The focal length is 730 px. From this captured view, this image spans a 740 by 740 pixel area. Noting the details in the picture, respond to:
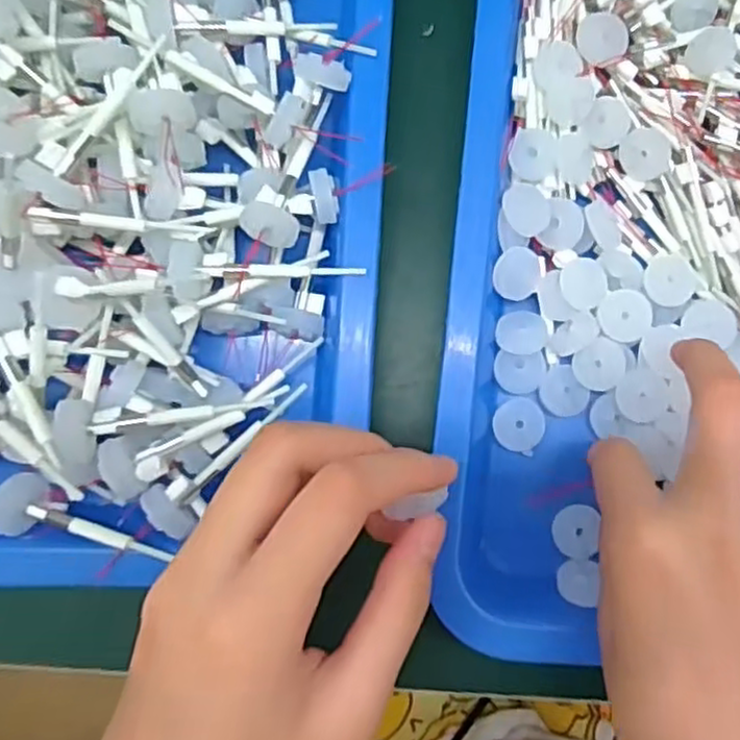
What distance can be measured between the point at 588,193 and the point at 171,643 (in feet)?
0.711

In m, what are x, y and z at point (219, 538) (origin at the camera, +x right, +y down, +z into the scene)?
(-0.037, 0.043, 0.205)

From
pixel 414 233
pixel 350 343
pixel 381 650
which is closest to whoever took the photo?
pixel 381 650

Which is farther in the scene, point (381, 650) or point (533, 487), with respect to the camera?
point (533, 487)

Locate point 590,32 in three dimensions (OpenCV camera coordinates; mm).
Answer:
(88, -136, 272)

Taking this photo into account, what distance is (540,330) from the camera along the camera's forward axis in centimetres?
28.8

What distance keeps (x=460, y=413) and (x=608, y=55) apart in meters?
0.157

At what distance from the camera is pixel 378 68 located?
0.280 meters

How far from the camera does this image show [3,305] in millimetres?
264

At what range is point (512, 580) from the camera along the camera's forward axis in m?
0.288

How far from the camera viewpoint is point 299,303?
29.5 centimetres

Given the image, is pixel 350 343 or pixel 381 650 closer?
pixel 381 650

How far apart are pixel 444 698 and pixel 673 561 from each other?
0.964 feet

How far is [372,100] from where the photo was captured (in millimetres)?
280

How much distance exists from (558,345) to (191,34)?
181 millimetres

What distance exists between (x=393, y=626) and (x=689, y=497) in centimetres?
9.5

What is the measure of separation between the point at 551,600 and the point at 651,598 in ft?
0.272

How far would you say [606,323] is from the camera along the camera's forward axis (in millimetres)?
277

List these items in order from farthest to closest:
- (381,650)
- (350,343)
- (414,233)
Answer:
(414,233) → (350,343) → (381,650)

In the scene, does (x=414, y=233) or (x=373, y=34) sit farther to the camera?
(x=414, y=233)

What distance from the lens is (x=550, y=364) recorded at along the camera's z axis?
28.8 centimetres

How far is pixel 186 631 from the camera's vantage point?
0.639 ft

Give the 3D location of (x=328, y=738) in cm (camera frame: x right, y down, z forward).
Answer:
(-0.9, 9.6, 20.7)
